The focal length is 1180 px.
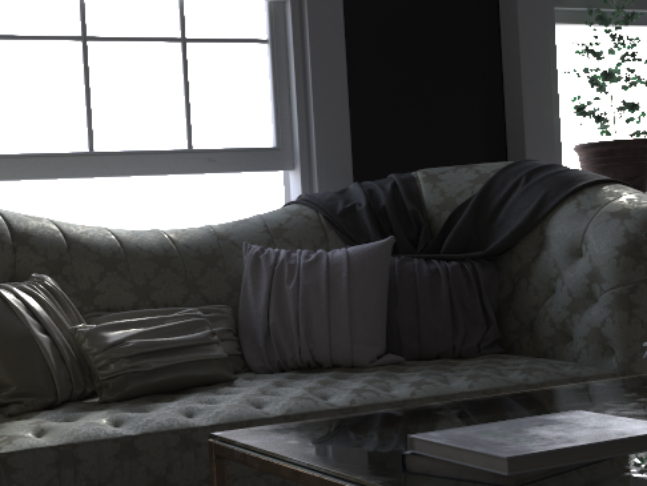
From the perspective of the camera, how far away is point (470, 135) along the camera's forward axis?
5582mm

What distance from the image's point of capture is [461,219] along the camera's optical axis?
435 cm

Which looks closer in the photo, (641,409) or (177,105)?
(641,409)

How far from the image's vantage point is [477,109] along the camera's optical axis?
561 cm

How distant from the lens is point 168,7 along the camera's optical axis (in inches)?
189

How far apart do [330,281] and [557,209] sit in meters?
0.84

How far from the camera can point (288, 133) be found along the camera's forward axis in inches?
199

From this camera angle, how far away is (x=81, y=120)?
4.62m

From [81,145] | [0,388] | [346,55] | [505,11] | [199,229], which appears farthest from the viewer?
[505,11]

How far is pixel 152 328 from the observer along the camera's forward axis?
357 cm

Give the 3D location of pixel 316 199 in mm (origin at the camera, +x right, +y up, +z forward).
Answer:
(-30, 167, 4520)

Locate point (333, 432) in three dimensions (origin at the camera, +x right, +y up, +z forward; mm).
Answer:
(16, -327, 2048)

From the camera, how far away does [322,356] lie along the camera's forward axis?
3.93 metres

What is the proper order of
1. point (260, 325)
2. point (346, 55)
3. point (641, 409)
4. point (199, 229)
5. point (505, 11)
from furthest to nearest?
point (505, 11) > point (346, 55) > point (199, 229) > point (260, 325) > point (641, 409)

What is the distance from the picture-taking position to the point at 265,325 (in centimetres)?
397

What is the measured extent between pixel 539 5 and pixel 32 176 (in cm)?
255

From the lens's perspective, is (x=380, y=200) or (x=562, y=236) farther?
(x=380, y=200)

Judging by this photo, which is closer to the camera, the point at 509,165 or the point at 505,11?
the point at 509,165

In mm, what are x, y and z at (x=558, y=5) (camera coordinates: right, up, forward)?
(1101, 1117, 5711)

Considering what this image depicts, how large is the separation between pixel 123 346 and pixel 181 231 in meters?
0.92

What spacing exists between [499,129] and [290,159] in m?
1.16

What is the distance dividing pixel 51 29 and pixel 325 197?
1.26 meters

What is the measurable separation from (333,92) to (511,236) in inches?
48.1
